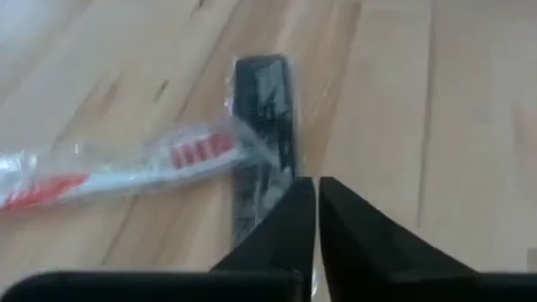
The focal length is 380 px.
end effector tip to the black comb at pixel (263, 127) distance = 7.7 cm
